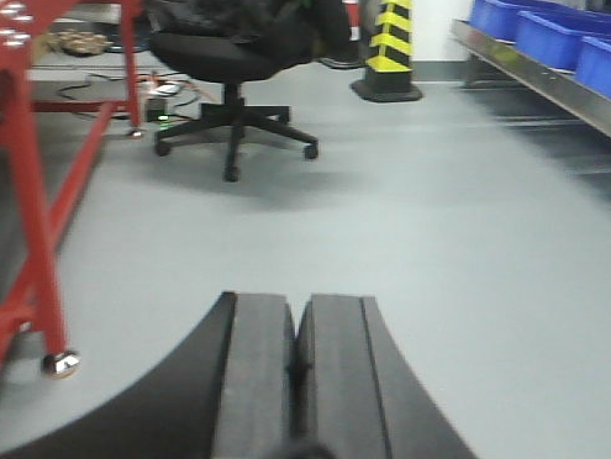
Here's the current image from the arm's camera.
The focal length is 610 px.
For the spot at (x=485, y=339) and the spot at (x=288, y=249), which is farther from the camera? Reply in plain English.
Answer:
The spot at (x=288, y=249), I'd say.
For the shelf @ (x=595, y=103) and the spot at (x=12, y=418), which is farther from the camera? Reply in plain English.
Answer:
The shelf @ (x=595, y=103), I'd say.
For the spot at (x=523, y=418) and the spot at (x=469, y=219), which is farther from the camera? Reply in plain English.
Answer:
The spot at (x=469, y=219), I'd say.
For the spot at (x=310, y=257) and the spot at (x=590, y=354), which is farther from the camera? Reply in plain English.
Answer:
The spot at (x=310, y=257), I'd say.
